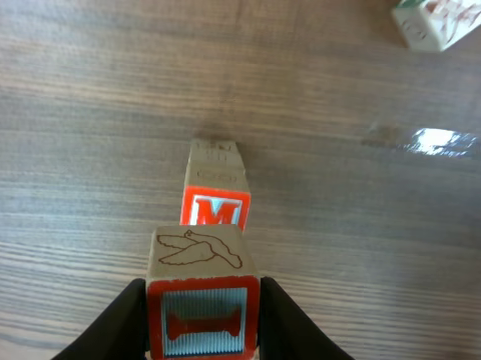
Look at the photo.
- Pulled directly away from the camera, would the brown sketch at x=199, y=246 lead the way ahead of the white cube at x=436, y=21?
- no
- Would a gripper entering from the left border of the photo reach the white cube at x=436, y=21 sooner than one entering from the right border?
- no
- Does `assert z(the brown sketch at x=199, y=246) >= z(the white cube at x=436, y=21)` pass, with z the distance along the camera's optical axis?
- no
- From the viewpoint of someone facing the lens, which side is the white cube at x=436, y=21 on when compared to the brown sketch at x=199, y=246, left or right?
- left
